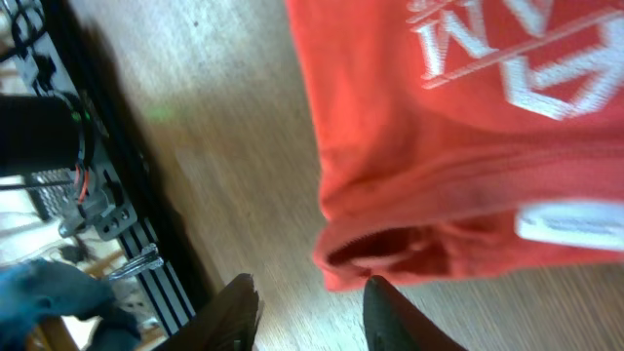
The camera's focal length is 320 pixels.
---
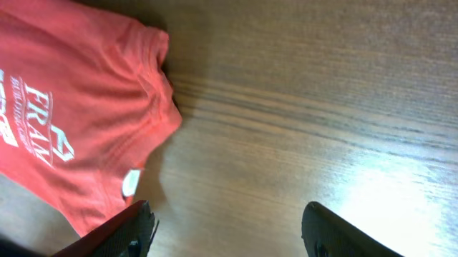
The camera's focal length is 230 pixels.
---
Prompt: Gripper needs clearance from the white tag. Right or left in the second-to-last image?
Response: left

